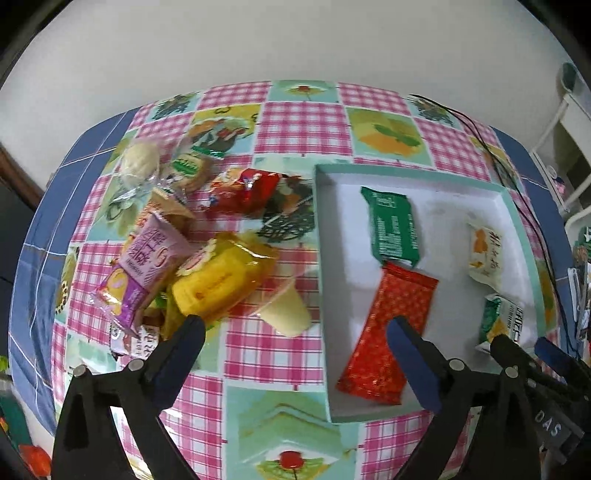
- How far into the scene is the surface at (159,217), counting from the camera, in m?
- about 0.176 m
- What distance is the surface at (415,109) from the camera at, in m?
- about 0.302 m
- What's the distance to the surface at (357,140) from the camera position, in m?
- about 0.263 m
